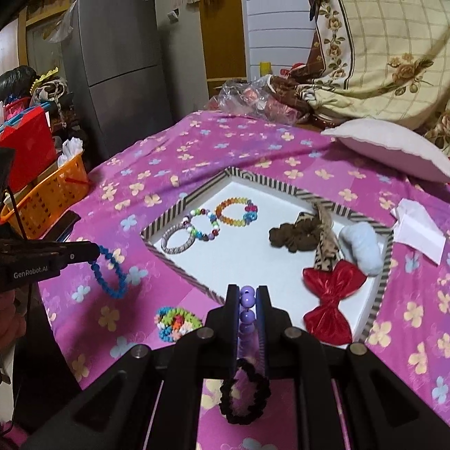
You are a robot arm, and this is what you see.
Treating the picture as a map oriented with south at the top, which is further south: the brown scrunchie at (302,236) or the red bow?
the brown scrunchie
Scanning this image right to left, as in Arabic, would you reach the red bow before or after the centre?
before
